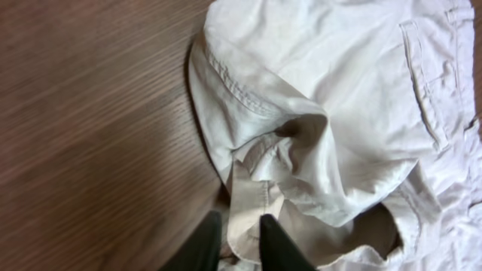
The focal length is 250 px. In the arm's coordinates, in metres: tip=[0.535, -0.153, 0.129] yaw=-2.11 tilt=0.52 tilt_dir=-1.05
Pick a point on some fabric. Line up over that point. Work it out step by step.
Fabric: at (332, 82)
Spot straight below the gripper: (202, 171)
Gap right in the picture ≈ 0.124 m
Gap up in the picture ≈ 0.086 m
Picture right, in the arm's axes = (cos(yaw), sin(yaw)) = (cos(-2.11), sin(-2.11)) = (-0.513, -0.858)
Picture up, in the arm's axes = (-sin(yaw), cos(yaw)) = (0.858, -0.513)
Move = gap right × picture right + gap up × picture up = 0.124 × (-0.513, -0.858) + 0.086 × (0.858, -0.513) = (0.010, -0.151) m
Goal = tip + move = (0.535, -0.153) + (0.010, -0.151) = (0.545, -0.304) m
Length of the move = √(0.010² + (-0.151)²) = 0.151 m
Lined up to begin with (within 0.02 m)? 0.151 ≥ 0.02, so no
